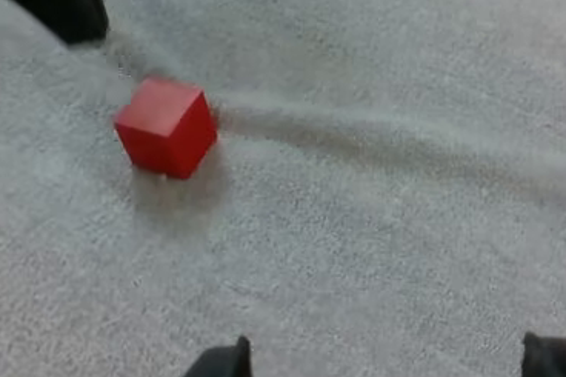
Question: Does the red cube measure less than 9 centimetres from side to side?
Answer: Yes

